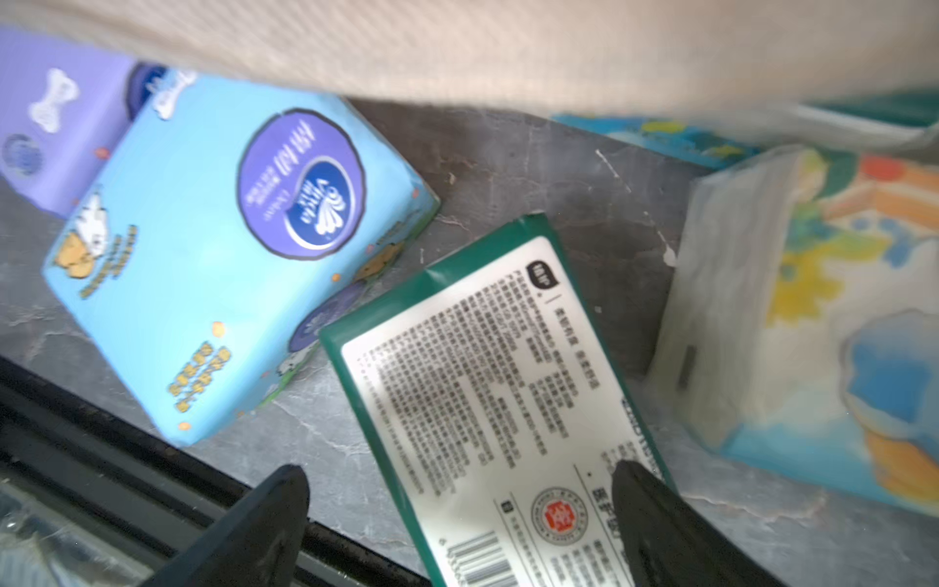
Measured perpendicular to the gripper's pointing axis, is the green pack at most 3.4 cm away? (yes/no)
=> yes
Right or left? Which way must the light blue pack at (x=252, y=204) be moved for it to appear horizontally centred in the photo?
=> right
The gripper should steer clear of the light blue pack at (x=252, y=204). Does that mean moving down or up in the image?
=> down
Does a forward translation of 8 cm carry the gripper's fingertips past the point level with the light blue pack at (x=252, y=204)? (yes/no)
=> yes
